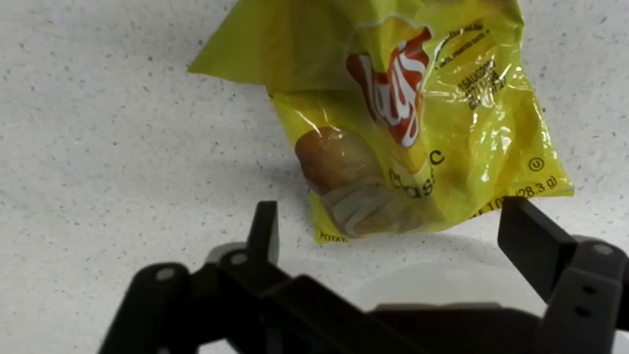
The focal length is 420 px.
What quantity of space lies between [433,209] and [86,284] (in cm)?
23.2

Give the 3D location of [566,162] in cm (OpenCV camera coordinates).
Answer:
(12.5, -0.7, 20.8)

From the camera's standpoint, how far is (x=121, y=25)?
0.616 feet

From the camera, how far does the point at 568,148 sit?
204mm

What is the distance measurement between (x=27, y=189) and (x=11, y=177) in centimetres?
1.0

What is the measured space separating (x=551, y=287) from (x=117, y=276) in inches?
9.72

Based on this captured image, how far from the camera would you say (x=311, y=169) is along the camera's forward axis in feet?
0.613

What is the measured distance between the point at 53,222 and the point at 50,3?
13.1 centimetres

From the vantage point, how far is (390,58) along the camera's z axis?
0.440ft

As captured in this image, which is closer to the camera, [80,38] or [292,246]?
[80,38]

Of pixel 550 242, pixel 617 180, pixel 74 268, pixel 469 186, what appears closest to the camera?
pixel 550 242

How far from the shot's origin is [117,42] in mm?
192

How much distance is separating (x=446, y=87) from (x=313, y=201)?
0.290 ft

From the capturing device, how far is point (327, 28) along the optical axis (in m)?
0.139

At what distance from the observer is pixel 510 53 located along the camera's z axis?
0.529 feet

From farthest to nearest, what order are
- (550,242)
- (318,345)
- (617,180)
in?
(617,180) > (550,242) > (318,345)

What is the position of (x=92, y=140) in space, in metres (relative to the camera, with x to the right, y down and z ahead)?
(-0.117, -0.019, 0.219)

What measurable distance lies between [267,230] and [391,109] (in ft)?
0.193

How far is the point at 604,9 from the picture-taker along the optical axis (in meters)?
0.172

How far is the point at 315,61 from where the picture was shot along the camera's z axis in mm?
154

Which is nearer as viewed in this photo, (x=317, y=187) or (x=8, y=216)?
(x=317, y=187)

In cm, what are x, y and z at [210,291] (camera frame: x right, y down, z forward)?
(-2.8, 3.1, 11.3)
